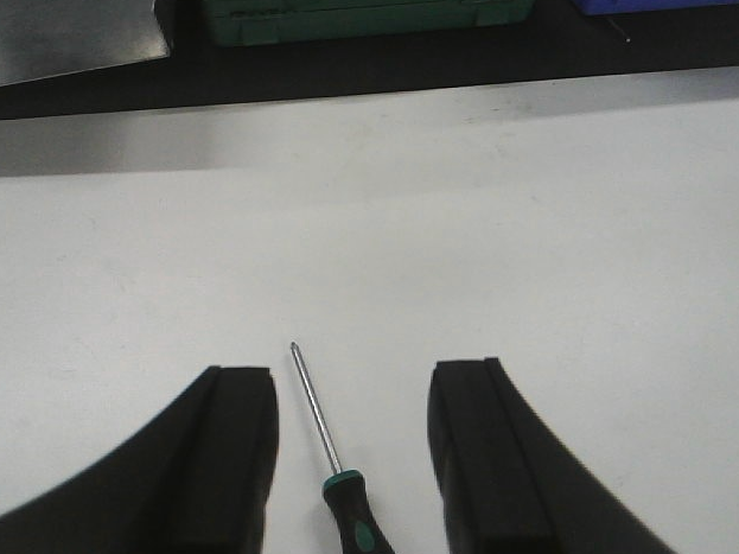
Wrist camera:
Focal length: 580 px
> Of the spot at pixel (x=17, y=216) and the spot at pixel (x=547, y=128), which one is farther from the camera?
The spot at pixel (x=547, y=128)
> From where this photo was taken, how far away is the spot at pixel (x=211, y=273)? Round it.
0.46m
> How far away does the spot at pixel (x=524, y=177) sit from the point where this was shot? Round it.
0.54m
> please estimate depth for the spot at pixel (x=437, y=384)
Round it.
0.10m
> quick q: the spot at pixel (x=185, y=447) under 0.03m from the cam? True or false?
False
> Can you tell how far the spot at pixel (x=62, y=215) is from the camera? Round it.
0.48m
